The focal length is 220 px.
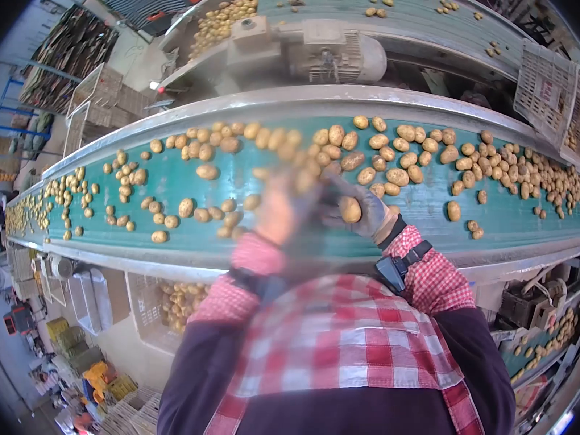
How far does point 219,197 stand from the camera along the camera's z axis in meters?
0.577

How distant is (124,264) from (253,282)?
21.68 inches

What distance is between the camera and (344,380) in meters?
0.157

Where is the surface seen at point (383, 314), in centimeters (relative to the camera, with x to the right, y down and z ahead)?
(10.9, 11.2, 22.6)

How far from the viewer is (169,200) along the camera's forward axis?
0.598 meters

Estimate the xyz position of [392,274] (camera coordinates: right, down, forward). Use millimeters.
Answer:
(177, 97, 348)

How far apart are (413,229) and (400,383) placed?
299mm

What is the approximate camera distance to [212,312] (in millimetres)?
323

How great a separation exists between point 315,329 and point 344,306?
0.051 metres

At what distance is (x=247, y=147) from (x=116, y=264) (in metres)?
0.593

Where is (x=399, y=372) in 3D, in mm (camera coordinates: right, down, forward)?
(102, 143, 152)

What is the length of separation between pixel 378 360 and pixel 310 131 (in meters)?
0.490

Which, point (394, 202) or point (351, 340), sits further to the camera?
point (394, 202)

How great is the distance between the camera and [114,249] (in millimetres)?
613

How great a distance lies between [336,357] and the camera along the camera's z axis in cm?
18.1

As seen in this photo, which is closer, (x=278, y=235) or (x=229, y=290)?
(x=229, y=290)

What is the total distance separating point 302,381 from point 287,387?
15mm

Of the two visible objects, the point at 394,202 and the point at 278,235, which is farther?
the point at 394,202

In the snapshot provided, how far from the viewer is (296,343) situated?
0.209 m

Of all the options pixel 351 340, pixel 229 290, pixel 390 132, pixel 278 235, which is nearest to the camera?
pixel 351 340

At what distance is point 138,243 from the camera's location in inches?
24.08

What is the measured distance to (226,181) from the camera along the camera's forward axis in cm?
57.4

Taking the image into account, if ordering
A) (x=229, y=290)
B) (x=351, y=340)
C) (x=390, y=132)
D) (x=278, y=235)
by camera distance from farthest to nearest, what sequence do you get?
(x=390, y=132) → (x=278, y=235) → (x=229, y=290) → (x=351, y=340)
